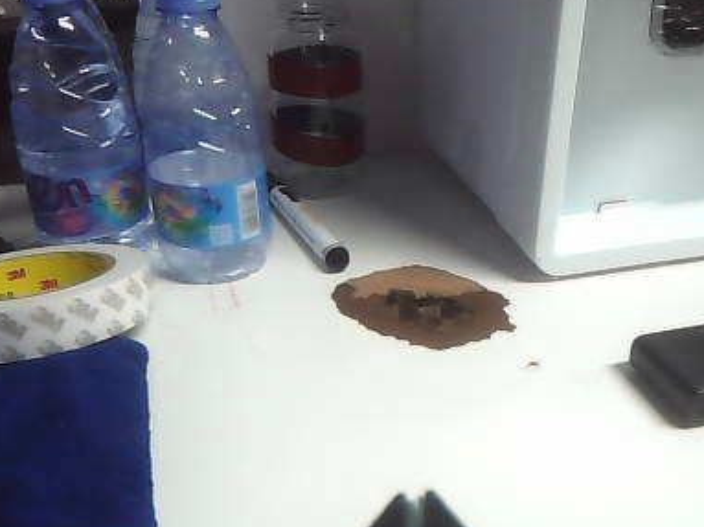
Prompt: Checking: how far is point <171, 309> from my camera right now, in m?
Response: About 0.475m from the camera.

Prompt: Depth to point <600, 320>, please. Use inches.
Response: Around 17.4in.

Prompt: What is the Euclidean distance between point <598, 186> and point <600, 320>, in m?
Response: They're about 0.109m apart.

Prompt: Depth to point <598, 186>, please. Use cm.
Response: It's roughly 51.4cm from the lens.

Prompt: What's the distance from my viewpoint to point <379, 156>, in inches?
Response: 26.1in, roughly.

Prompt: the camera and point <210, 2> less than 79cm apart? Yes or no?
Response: Yes.

